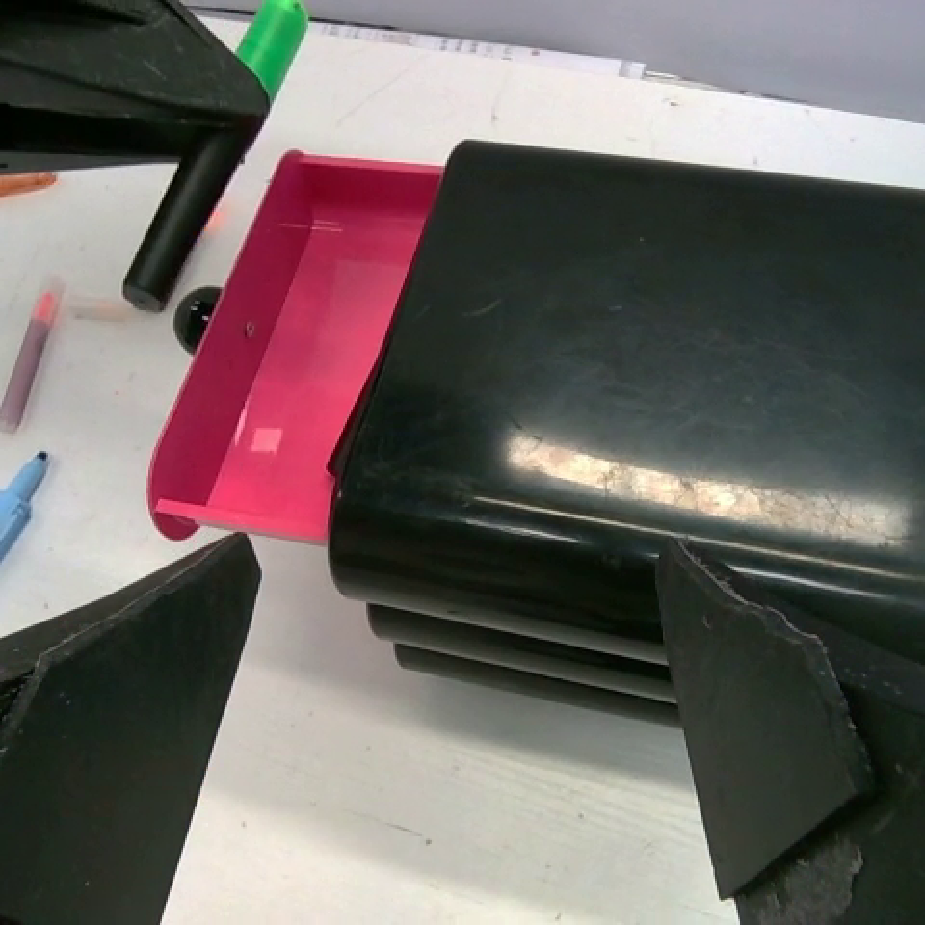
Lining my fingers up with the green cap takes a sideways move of 6 centimetres left.
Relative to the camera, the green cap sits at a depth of 22 centimetres.
